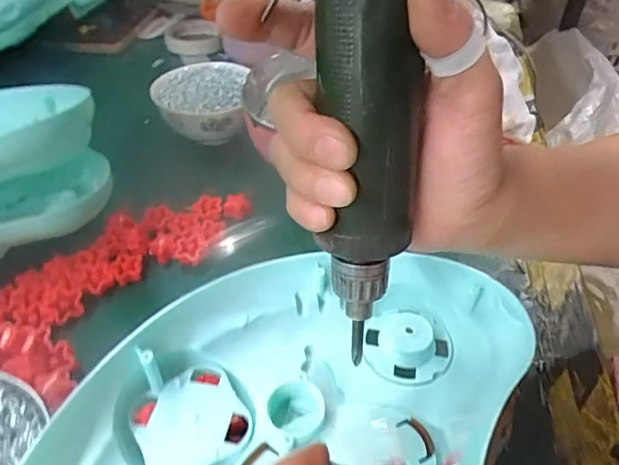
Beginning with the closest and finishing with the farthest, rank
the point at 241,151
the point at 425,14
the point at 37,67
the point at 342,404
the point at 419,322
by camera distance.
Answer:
the point at 425,14, the point at 342,404, the point at 419,322, the point at 241,151, the point at 37,67

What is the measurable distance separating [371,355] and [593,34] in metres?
1.20

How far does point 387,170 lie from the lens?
0.19 m

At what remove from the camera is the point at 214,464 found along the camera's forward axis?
0.25 meters

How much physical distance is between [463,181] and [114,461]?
20.9cm

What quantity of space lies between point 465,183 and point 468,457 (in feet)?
0.42

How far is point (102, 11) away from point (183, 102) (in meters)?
0.33

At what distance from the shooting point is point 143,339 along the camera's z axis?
0.27m

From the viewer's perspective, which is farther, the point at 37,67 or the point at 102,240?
the point at 37,67

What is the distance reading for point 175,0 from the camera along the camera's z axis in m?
0.74

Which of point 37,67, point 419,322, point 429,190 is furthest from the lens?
point 37,67

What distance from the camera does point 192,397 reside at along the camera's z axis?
278 mm

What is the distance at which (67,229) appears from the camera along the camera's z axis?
1.217 feet

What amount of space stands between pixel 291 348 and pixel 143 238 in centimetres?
17.4

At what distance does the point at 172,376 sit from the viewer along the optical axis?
0.28 meters

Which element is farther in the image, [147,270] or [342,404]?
[147,270]

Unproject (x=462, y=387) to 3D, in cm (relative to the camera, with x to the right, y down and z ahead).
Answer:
(8.4, 8.5, 27.6)

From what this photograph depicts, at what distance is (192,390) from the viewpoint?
0.920 ft

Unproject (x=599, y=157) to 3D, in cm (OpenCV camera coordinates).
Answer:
(15.1, -3.9, 26.2)

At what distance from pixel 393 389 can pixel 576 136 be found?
64.3 centimetres

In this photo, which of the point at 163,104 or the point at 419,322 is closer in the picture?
the point at 419,322

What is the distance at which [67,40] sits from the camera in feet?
2.14

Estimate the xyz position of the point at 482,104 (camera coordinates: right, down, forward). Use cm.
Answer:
(6.4, -4.7, 18.5)
